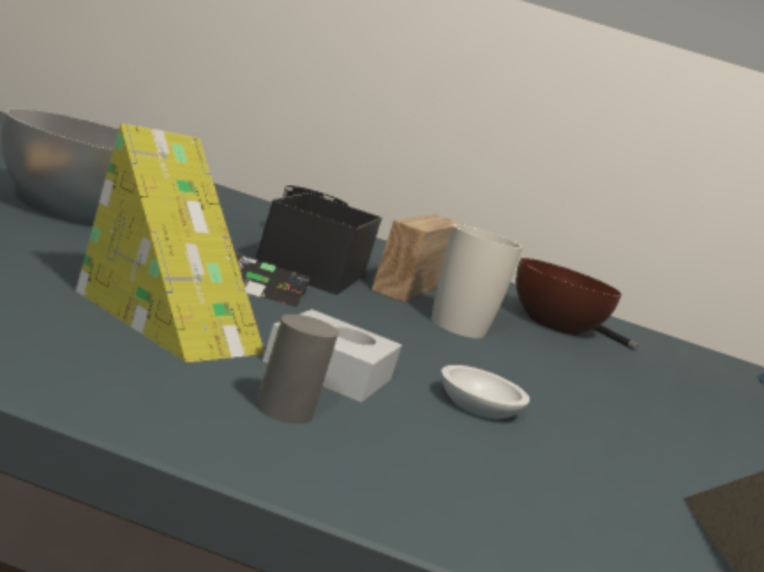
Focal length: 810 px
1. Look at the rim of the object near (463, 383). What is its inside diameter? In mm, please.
51mm.
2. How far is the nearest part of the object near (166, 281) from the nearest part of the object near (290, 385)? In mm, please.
50mm.
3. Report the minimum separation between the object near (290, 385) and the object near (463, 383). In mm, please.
108mm.
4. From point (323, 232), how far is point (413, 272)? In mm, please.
100mm.
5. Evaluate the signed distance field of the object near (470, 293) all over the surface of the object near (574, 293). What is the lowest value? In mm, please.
89mm.
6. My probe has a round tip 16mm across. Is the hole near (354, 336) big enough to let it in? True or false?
True.
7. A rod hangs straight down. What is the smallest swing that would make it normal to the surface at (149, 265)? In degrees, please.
89°.
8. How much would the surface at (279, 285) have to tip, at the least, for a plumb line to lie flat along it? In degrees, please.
75°.
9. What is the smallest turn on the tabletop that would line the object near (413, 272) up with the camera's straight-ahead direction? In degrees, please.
15°.
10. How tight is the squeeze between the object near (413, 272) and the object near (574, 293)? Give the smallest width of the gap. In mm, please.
73mm.
